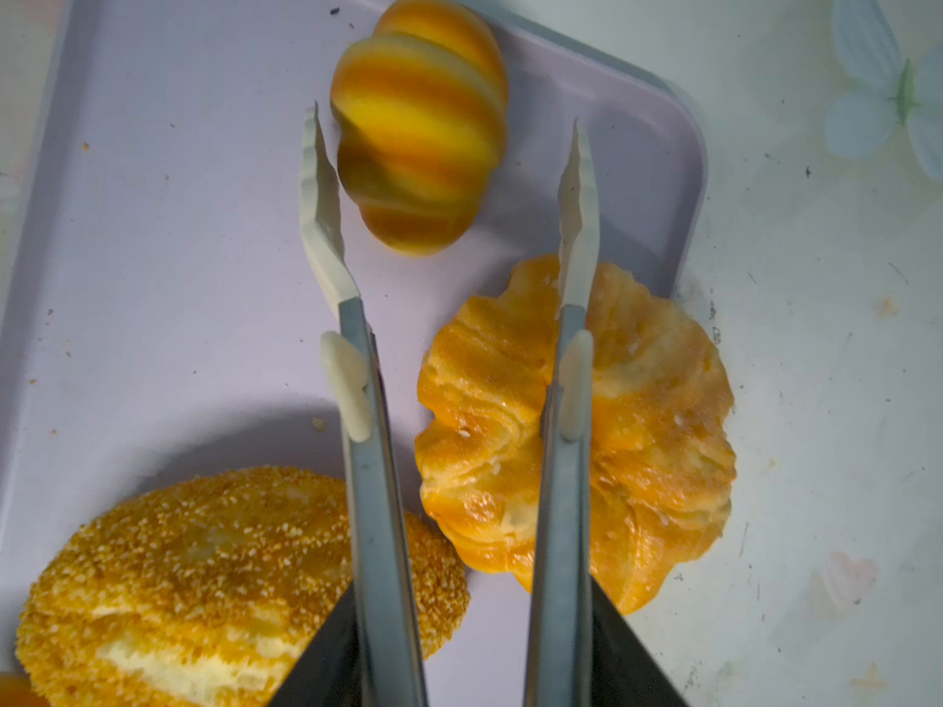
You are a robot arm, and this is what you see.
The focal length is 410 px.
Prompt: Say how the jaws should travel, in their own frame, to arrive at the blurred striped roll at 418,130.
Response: 0.6 inches left; 3.6 inches up; 3.9 inches forward

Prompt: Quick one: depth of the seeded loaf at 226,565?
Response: roughly 5.4 inches

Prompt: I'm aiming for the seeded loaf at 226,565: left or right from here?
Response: left

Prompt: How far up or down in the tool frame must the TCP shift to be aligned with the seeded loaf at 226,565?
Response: 1.2 inches down

